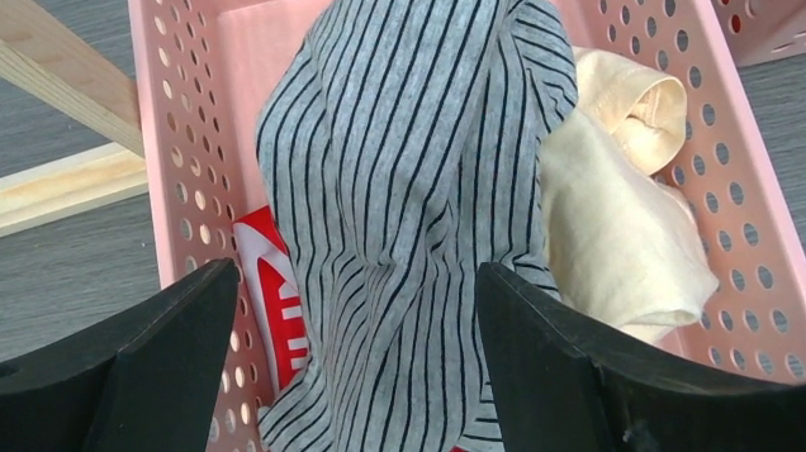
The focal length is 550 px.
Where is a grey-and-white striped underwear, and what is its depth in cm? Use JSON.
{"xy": [403, 151], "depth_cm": 15.4}
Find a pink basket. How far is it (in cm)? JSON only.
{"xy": [175, 87], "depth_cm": 23.0}
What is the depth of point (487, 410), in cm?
17.4
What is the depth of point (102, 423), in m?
0.075
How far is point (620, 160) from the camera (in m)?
0.193
